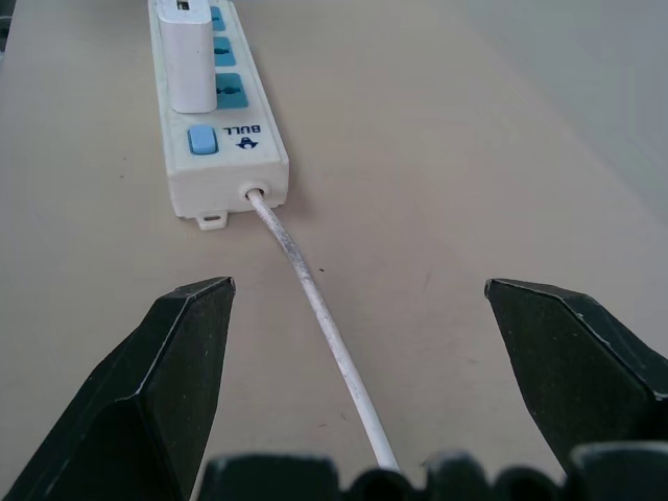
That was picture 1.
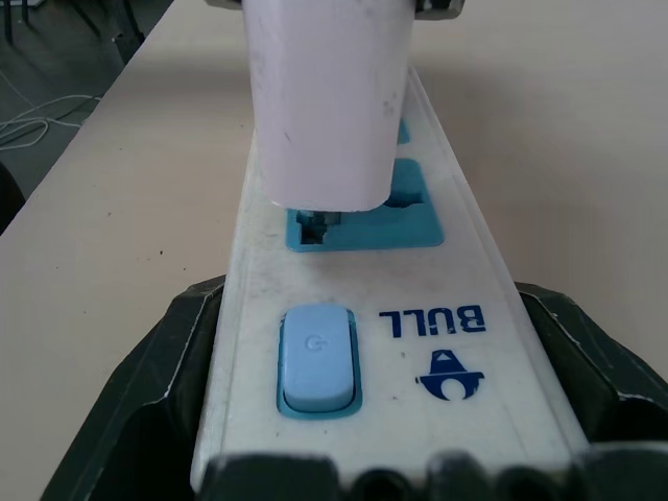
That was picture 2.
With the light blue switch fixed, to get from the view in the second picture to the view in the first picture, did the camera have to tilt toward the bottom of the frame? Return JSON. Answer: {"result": "yes"}
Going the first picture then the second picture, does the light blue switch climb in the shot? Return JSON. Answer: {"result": "no"}
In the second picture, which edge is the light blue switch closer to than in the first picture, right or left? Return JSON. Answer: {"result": "right"}
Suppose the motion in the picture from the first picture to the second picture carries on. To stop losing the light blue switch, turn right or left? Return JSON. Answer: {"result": "right"}
